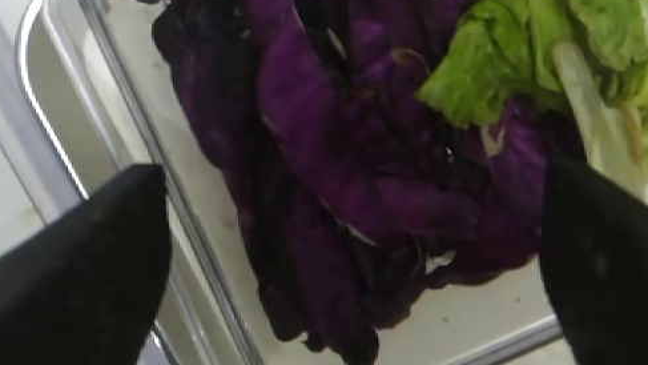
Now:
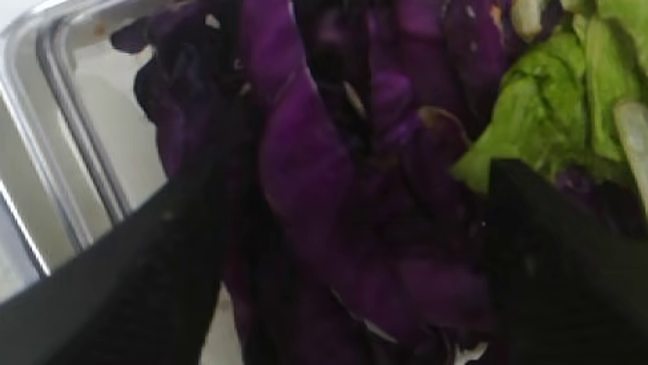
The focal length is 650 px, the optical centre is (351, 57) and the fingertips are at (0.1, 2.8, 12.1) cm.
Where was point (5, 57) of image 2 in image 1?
[50, 1]
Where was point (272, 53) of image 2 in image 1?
out of view
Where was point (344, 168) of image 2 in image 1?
[328, 92]
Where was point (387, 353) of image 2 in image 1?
[368, 257]
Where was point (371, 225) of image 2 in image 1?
[351, 144]
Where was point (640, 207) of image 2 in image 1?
[576, 129]
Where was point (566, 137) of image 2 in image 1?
[512, 71]
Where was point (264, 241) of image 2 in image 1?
[262, 160]
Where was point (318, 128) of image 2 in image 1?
[305, 59]
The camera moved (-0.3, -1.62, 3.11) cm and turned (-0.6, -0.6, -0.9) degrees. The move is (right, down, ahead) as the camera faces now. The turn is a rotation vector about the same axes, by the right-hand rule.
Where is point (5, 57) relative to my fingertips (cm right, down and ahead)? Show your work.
In image 1: (50, 1)
Lens distortion: small
Without the rotation = (50, 1) rotated by (0.6, 0.6, 0.9) degrees = (59, -10)
Parallax in y = -10 - 57 = -67 px
Pixels from centre = -10 - 57 = -67 px
Depth = (focal length * move down - pixels from centre * move ahead) / parallax = (650 * (-1.62) - (-67) * 3.11) / (-67) = (-1053 - (-208.37)) / (-67) = -844.63 / (-67) = 12.6 cm
Right of the camera = (x - centre x) * depth / focal length = (5 - 351) * 12.6 / 650 = -6.7 cm
Down from the camera = (y - centre y) * depth / focal length = (57 - 57) * 12.6 / 650 = 0.0 cm
From the fingertips = (right, down, depth) - fingertips = (-6.7, 0.0, 12.6) - (0.1, 2.8, 12.1) = (-6.8, -2.8, 0.5) cm
Between the fingers? no
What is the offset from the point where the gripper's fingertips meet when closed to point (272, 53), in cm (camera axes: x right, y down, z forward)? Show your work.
In image 1: out of view, so can't triangulate
Depth ~ 13.9 cm
Right of the camera = (x - centre x) * depth / focal length = (272 - 351) * 13.9 / 650 = -1.7 cm
Down from the camera = (y - centre y) * depth / focal length = (53 - 57) * 13.9 / 650 = -0.1 cm
From the fingertips = (right, down, depth) - fingertips = (-1.7, -0.1, 13.9) - (0.1, 2.8, 12.1) = (-1.8, -2.9, 1.8) cm
Between the fingers? no
